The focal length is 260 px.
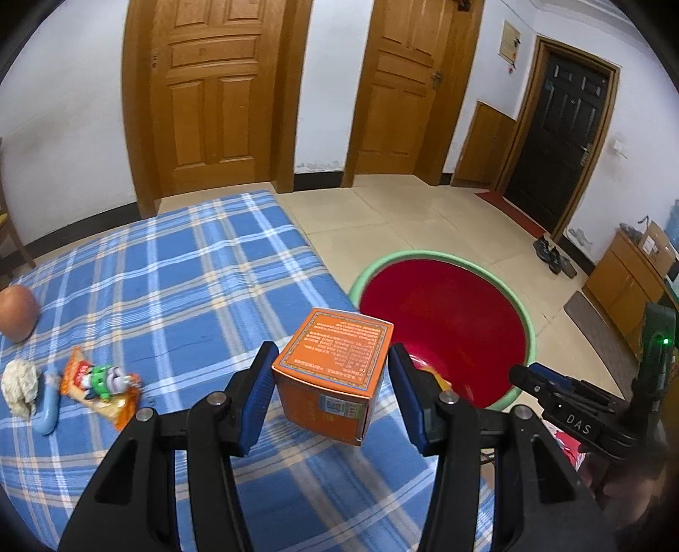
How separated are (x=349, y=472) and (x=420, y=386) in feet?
0.37

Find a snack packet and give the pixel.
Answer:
[100,384]

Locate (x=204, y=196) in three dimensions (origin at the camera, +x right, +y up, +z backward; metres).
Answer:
(-0.833, 0.533, -1.444)

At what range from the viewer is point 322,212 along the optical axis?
1456mm

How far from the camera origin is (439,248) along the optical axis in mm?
1368

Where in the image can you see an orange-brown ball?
[16, 312]

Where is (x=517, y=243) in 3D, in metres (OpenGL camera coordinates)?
(1.380, 0.282, -1.624)

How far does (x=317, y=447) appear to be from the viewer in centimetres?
15.3

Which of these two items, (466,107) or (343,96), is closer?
(343,96)

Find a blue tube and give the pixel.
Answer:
[49,405]

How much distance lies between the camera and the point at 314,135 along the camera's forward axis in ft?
4.53

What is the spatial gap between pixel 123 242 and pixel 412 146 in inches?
88.04

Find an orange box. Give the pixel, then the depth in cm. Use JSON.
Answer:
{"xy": [335, 373], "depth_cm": 9.9}

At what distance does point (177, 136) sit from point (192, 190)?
1.271 feet

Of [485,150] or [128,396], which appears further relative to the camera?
[485,150]

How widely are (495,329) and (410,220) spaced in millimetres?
1306

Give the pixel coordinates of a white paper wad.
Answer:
(18, 381)

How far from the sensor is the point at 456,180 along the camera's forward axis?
7.112ft

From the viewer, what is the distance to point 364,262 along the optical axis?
1192 millimetres

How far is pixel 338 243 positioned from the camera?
4.162 feet

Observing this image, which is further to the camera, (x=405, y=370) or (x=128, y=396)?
(x=128, y=396)

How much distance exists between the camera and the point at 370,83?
1251 millimetres
